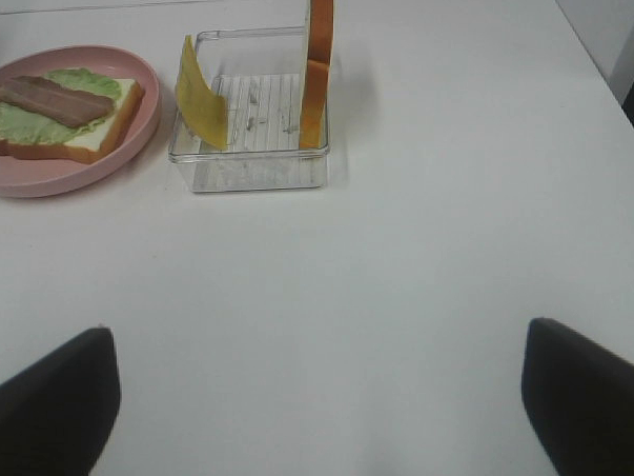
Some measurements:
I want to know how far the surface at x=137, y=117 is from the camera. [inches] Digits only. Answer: 20.7
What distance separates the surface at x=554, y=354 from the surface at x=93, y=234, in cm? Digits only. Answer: 41.0
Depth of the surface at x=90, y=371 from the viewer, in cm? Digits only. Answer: 10.6
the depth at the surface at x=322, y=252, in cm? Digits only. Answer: 41.7
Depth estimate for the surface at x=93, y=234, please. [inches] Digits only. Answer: 17.4
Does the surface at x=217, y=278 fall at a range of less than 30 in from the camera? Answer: Yes
